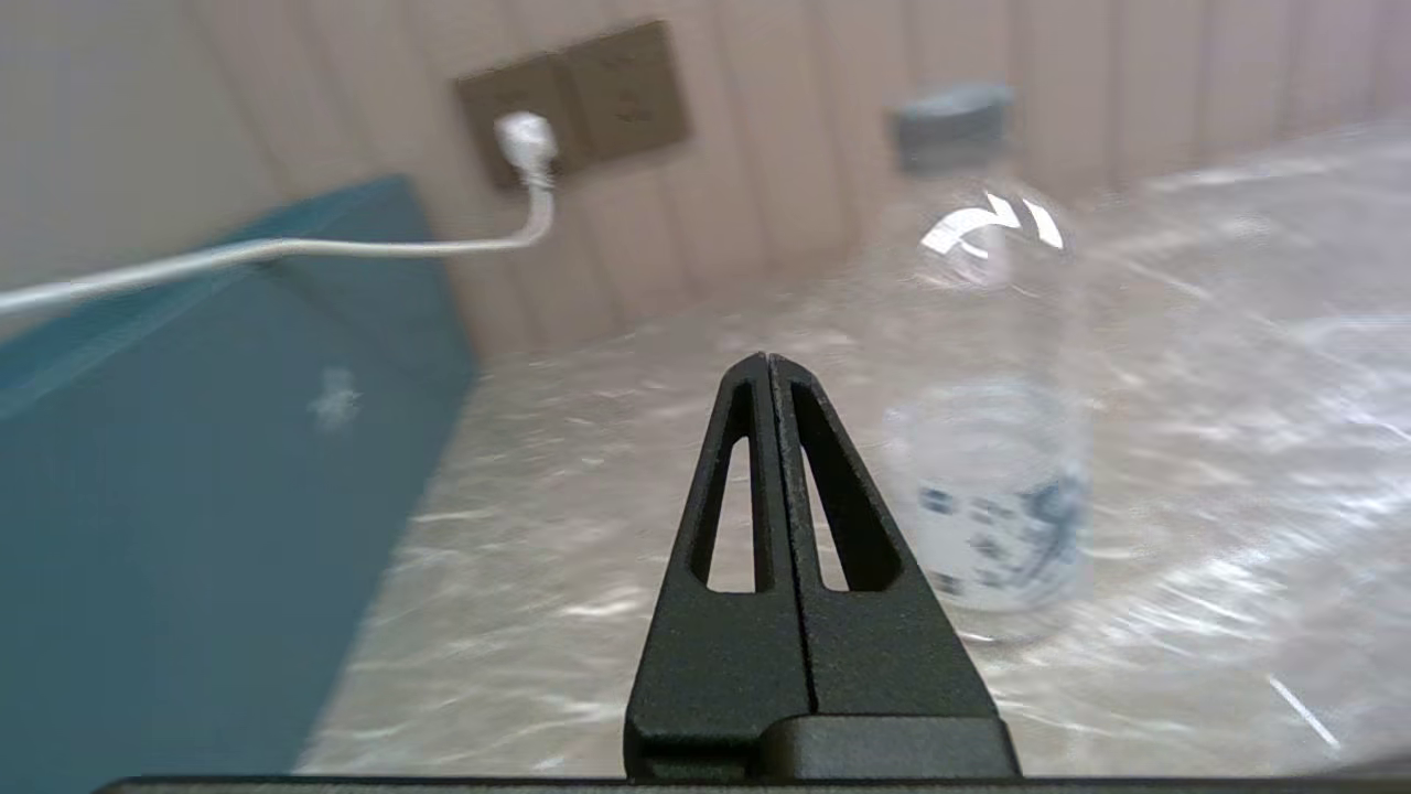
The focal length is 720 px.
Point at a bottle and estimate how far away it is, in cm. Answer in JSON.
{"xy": [987, 428], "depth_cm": 21.5}
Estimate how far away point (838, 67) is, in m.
0.58
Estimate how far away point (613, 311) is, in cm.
65.4
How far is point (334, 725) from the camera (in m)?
0.32
